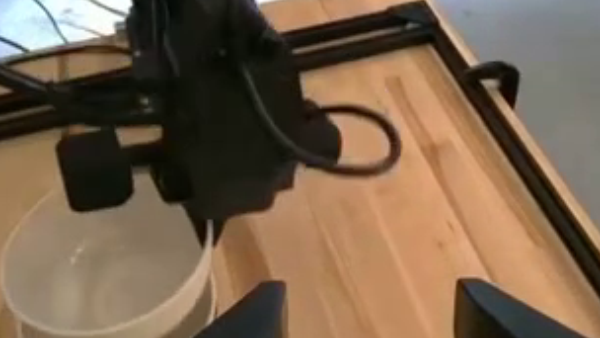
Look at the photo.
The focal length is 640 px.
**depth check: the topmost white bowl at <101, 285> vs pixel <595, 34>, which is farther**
pixel <595, 34>

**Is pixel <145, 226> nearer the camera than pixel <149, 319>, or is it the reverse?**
pixel <149, 319>

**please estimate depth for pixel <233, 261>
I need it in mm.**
720 millimetres

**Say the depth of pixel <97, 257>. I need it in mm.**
514 millimetres

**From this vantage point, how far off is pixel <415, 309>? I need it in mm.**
665 millimetres

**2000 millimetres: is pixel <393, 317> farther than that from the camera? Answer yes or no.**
no

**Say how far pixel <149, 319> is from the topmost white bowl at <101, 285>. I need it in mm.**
102 millimetres

